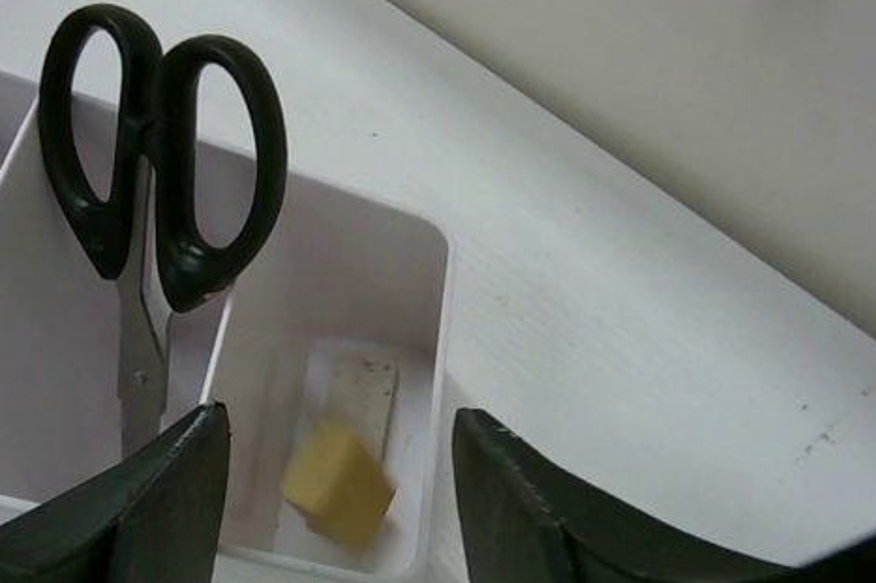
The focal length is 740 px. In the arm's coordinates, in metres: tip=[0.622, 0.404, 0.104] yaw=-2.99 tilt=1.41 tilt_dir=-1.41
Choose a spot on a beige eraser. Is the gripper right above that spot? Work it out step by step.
Beige eraser: pixel (336, 482)
Spot straight below the gripper: (353, 508)
Offset right in the picture ≈ -0.003 m
Offset up in the picture ≈ 0.005 m
Picture right, in the arm's axes = (cos(yaw), sin(yaw)) = (cos(-2.99), sin(-2.99)) = (-0.989, -0.151)
Picture up, in the arm's axes = (-sin(yaw), cos(yaw)) = (0.151, -0.989)
Move = offset right * picture right + offset up * picture up = -0.003 * (-0.989, -0.151) + 0.005 * (0.151, -0.989) = (0.004, -0.004) m
New position = tip + move = (0.622, 0.404) + (0.004, -0.004) = (0.626, 0.400) m
Distance to move = sqrt(0.004^2 + (-0.004)^2) = 0.006 m
Lined up (within 0.02 m)? 0.006 < 0.02, so yes
